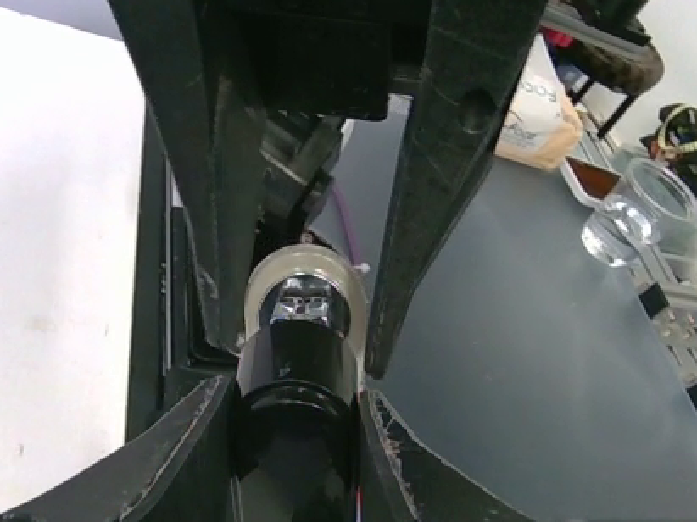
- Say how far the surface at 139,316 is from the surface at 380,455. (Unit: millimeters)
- 372 mm.
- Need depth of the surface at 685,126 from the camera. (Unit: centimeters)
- 244.2 cm.
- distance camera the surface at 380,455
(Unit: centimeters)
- 10.4 cm.
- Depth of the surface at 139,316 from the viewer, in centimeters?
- 44.5 cm.
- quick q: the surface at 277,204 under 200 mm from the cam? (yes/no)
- No.
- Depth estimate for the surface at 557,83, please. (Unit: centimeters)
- 78.6 cm.
